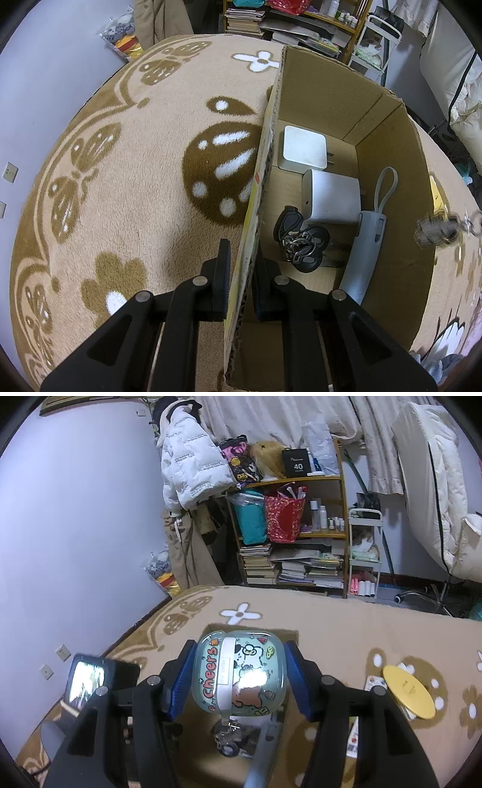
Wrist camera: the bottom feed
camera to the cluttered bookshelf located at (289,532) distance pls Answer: 35.6 in
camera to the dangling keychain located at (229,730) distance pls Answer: 8.8 in
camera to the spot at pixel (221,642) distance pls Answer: 4.3 in
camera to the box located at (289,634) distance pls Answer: 9.6 in
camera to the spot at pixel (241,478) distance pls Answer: 35.6 in
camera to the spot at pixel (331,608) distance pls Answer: 16.5 in
